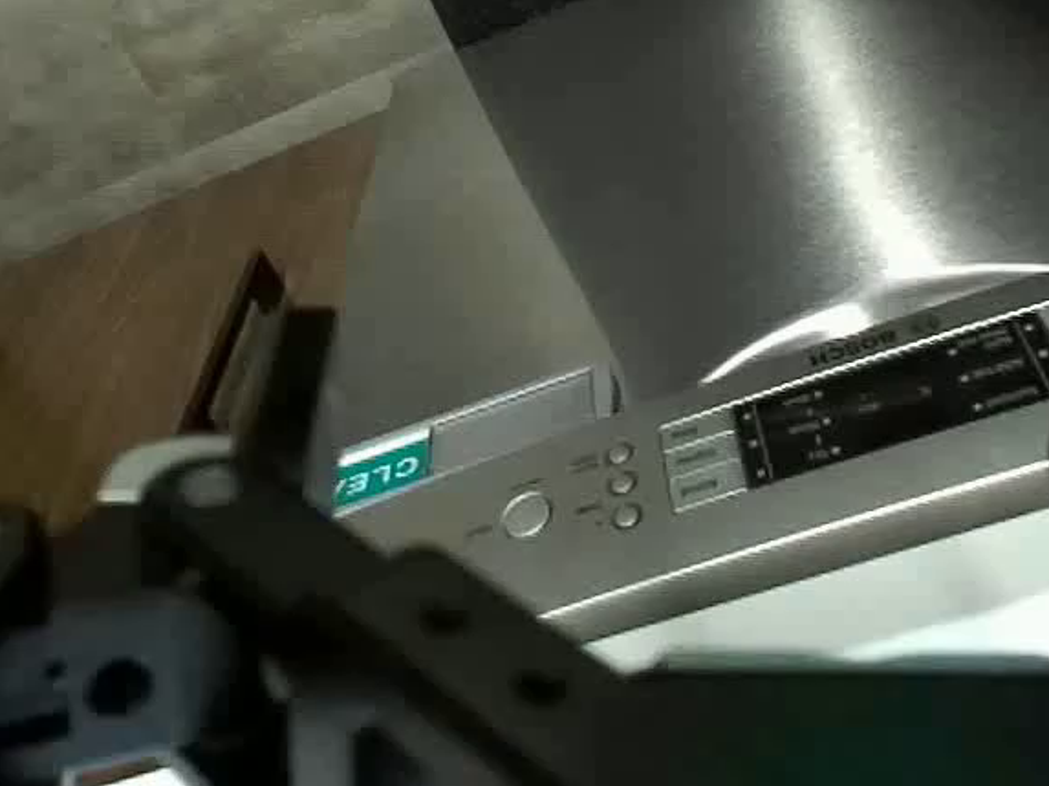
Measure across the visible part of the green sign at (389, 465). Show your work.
Physical size ≈ 4.8 cm
Endpoints: (336, 483), (429, 452)
Apparent size = √((429 - 336)² + (483 - 452)²) = 98 px
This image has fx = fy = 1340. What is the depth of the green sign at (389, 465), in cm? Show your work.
Depth = focal length · physical size / apparent size = 1340 · 4.8 / 98 = 65.6 cm
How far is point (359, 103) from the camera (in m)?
1.28
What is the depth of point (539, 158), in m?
0.88
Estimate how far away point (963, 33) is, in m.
0.77
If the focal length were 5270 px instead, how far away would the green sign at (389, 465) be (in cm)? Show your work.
Depth = focal length · physical size / apparent size = 5270 · 4.8 / 98 = 258.1 cm
